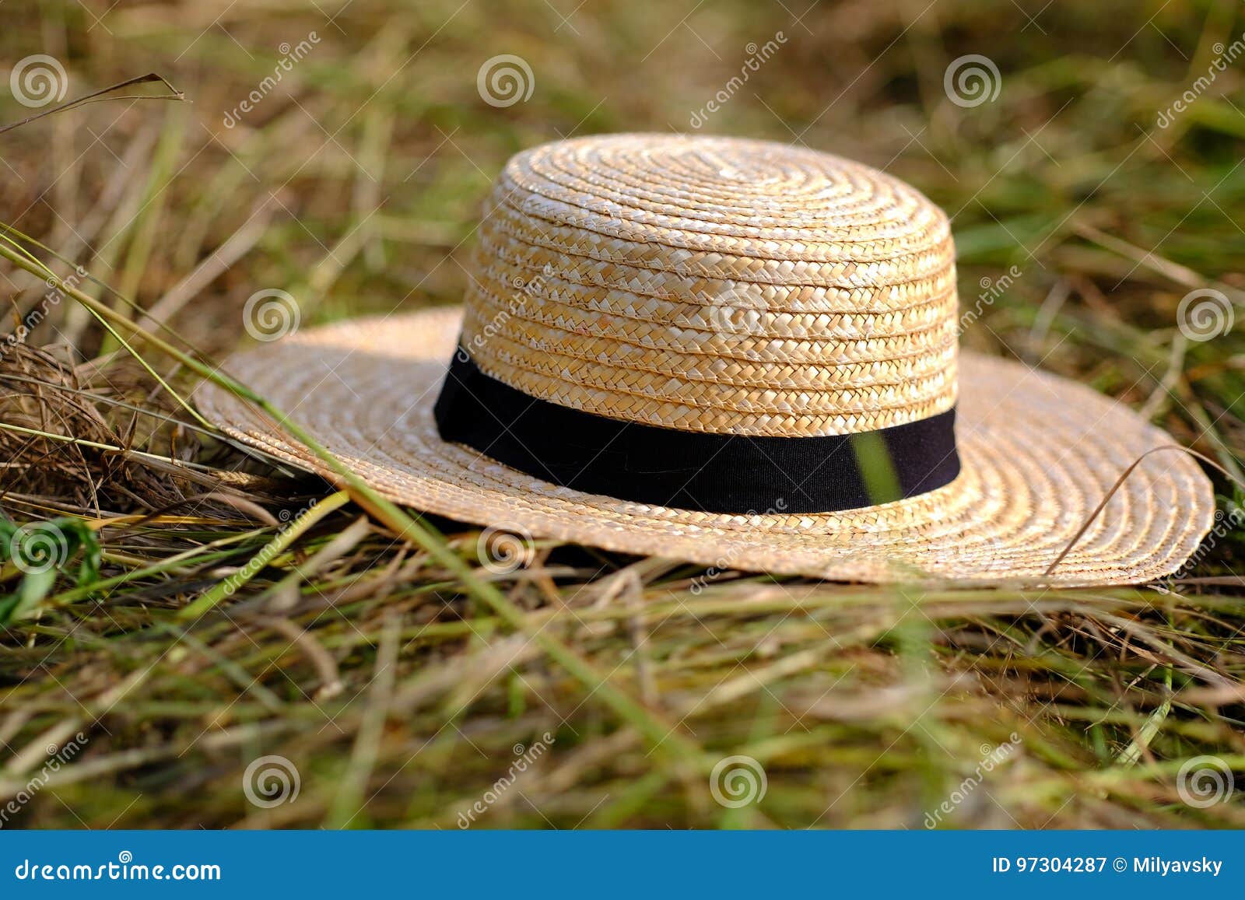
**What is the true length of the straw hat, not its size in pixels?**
33.2 cm or so.

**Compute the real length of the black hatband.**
close to 17.6 cm

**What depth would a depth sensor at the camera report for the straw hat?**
The camera is 56.2 cm from the straw hat.

